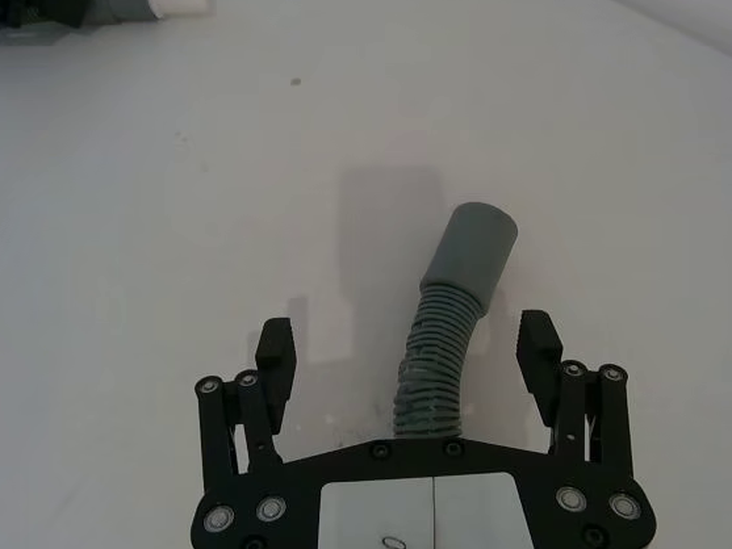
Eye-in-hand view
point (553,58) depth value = 261 millimeters
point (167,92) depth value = 252 millimeters
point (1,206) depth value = 230 millimeters
